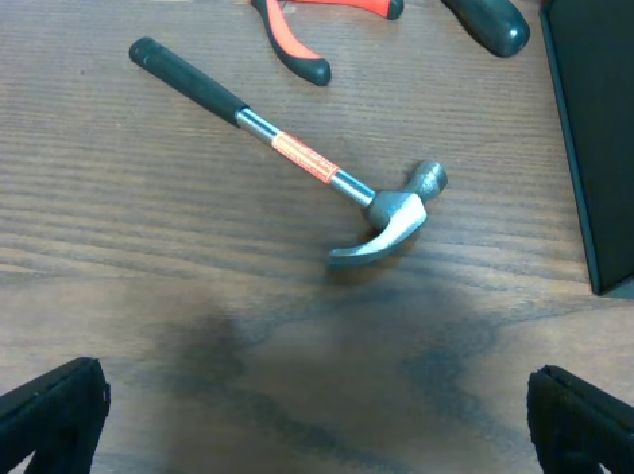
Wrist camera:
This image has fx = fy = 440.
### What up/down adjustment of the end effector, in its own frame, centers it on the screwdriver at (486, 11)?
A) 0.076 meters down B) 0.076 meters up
B) 0.076 meters up

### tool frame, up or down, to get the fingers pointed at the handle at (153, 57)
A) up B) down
A) up

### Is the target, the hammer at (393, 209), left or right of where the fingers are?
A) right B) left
A) right

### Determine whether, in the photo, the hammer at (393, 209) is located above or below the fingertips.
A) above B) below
A) above

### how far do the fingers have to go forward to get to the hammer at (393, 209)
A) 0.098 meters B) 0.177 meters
A) 0.098 meters

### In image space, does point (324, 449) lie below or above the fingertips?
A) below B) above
A) below

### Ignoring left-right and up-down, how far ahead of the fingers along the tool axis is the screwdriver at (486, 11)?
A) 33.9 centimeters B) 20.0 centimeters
B) 20.0 centimeters

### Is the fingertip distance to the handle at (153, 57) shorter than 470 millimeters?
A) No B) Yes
B) Yes

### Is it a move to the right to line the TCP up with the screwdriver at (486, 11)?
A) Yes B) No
A) Yes

